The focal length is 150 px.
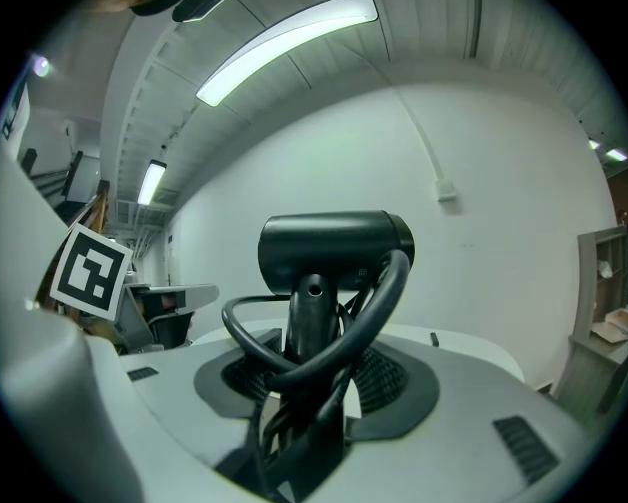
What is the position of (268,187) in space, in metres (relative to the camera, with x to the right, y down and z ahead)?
(-0.341, -0.481, 1.056)

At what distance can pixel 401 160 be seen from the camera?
2.186ft

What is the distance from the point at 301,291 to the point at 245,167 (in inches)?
58.81

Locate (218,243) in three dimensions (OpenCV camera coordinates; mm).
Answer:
(-938, -79, 1337)

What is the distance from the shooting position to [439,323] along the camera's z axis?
0.56 meters

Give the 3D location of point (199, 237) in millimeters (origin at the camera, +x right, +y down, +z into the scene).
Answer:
(-1368, -168, 1546)

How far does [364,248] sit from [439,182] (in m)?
0.80

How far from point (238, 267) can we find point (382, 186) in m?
1.19

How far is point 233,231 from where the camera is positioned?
4.020ft

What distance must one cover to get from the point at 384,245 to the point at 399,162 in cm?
84.2

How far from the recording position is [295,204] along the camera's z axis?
3.086 ft

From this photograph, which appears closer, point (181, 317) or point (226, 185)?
point (181, 317)

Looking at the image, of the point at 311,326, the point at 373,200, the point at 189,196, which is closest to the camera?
the point at 311,326

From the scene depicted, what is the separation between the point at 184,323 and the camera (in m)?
0.16

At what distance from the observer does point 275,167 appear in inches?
40.85

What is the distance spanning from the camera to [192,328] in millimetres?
1671

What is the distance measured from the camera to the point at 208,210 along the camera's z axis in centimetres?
146.0

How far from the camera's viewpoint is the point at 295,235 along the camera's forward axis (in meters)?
0.11

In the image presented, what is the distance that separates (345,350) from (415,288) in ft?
2.46

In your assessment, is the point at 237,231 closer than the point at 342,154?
No

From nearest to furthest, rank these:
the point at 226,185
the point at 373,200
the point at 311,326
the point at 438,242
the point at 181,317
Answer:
the point at 311,326 < the point at 181,317 < the point at 438,242 < the point at 373,200 < the point at 226,185

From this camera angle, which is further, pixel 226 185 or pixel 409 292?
pixel 226 185

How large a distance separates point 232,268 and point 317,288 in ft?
4.37
